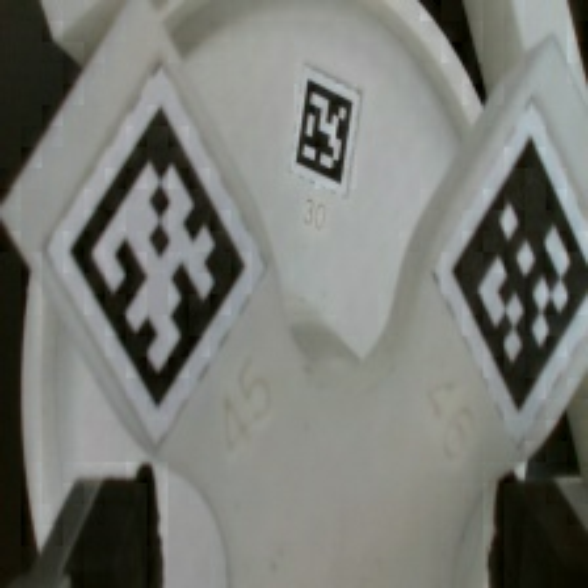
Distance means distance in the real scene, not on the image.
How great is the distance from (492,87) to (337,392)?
149 millimetres

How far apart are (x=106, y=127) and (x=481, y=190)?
6.2 centimetres

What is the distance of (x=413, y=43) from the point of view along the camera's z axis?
17.1cm

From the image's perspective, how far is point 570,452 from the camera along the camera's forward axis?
19.6 centimetres

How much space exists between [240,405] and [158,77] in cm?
3.2

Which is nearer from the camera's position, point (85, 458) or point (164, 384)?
point (164, 384)

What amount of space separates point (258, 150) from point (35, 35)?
93mm

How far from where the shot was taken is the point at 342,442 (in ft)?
0.229

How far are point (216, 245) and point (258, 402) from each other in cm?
1.6

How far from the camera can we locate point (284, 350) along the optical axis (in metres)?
0.069

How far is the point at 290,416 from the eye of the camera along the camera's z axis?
0.226 ft

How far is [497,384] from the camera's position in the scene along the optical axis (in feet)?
0.242

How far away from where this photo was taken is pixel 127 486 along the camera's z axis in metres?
0.074

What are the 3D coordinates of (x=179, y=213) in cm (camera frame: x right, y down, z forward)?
(-1.9, -0.7, 6.6)

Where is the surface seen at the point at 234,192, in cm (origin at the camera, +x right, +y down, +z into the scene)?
(-1.0, -0.9, 6.7)

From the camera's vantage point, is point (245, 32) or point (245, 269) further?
point (245, 32)

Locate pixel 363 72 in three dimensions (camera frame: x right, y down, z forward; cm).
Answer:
(2.8, -5.2, 17.7)

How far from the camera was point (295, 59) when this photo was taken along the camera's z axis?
0.174 metres

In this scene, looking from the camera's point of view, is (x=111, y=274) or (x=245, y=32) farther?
(x=245, y=32)

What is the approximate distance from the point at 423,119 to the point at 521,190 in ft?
0.363

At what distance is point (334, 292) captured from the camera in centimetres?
18.1
